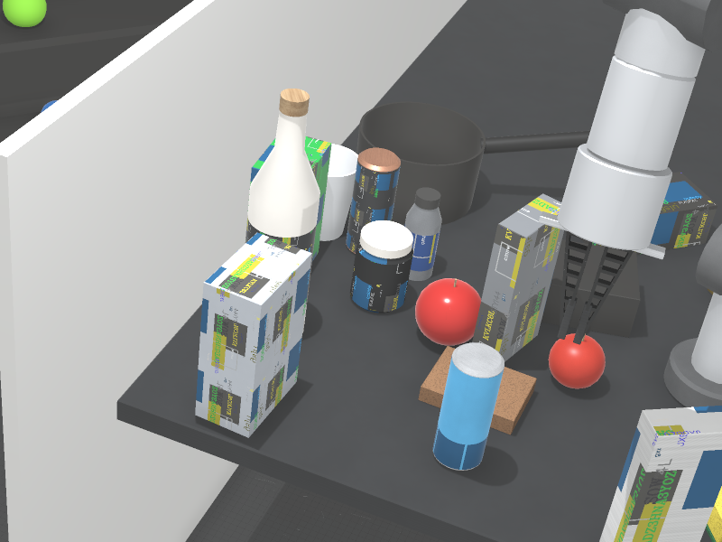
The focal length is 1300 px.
approx. length of the jar = 0.11 meters
the jar width across = 0.07 meters
the bottle seen at column 424, row 232 camera distance = 1.58 meters
